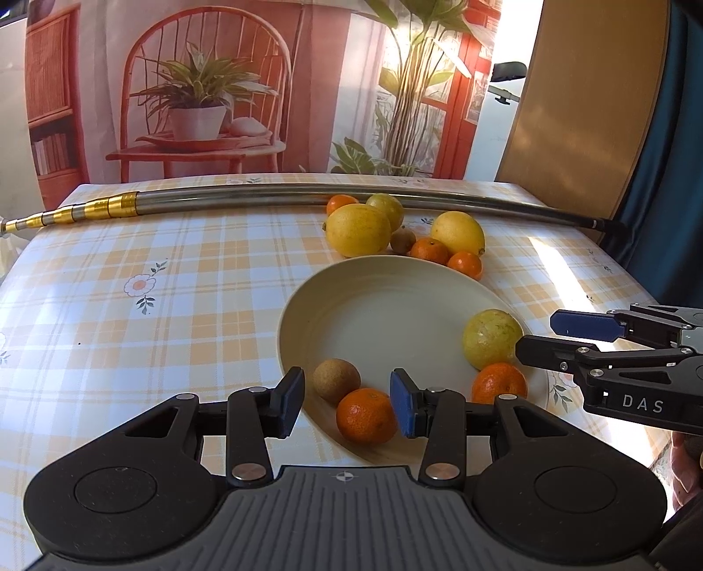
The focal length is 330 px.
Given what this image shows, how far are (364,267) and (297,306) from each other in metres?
0.077

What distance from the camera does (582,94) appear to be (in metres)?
0.473

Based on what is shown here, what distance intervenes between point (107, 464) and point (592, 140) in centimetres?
85.1

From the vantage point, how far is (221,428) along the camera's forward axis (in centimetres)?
8.9

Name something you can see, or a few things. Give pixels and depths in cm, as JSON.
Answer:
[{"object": "small brown kiwi", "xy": [337, 380], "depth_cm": 18.4}, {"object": "largest", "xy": [358, 229], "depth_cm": 29.2}, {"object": "checked yellow-and-white worktop", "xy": [154, 272], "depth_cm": 26.8}, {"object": "orange mandarin", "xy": [367, 416], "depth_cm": 15.7}, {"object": "round cream plate", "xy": [308, 303], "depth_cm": 23.8}]

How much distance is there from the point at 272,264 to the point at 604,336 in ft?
0.922

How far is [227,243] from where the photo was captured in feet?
1.040

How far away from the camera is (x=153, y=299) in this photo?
24.3 centimetres

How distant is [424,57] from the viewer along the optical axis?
0.617 meters

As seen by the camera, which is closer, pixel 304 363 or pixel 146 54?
pixel 304 363

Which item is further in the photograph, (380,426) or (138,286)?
(138,286)

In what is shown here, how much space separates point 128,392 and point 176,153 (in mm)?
697

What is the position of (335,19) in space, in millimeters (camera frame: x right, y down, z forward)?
(-21, -610, 531)

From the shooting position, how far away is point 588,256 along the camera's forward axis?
1.440ft

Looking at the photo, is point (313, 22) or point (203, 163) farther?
point (203, 163)

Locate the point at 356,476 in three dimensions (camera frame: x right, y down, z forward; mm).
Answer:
(2, 37, 61)

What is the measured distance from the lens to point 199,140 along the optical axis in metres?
0.666

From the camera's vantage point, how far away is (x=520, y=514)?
0.144 feet
